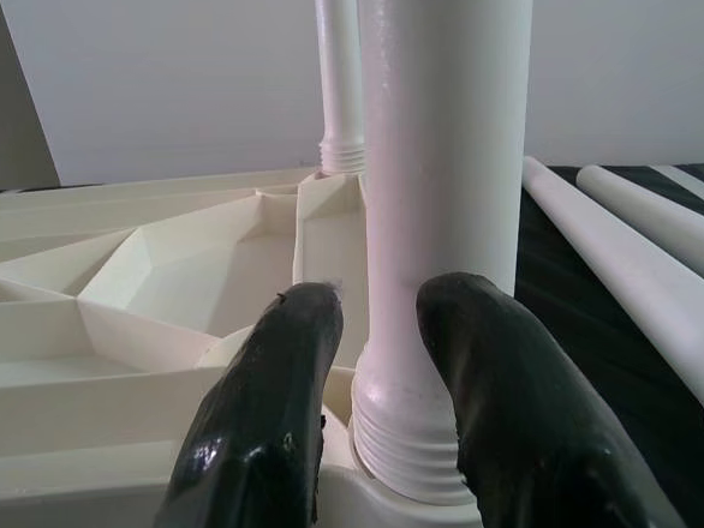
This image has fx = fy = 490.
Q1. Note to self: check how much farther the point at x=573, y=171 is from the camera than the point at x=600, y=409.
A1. 43.1 centimeters.

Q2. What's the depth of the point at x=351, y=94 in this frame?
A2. 33.3 centimeters.

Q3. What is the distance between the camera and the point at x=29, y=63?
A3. 53.0 centimeters.

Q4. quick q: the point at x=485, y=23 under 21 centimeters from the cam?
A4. Yes.

